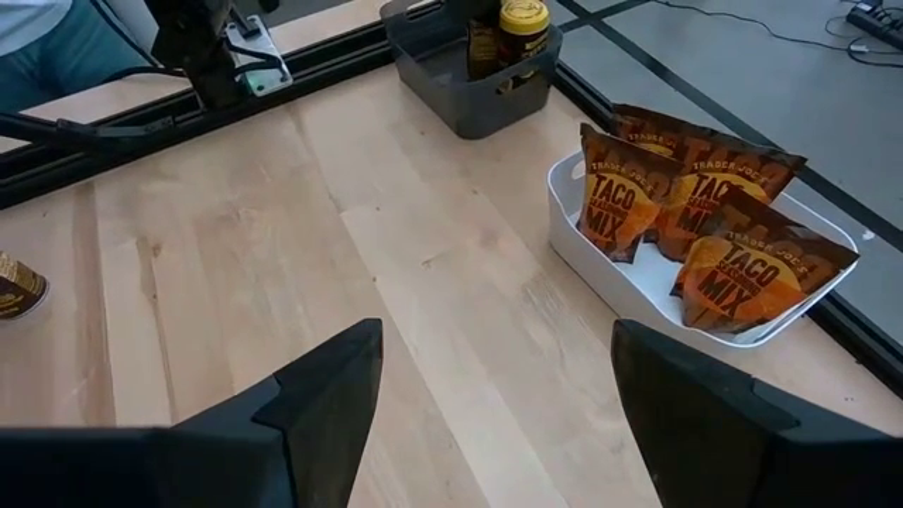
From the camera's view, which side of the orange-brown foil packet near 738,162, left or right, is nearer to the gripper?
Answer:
Left.
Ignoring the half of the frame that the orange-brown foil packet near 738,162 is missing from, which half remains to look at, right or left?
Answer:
Right.
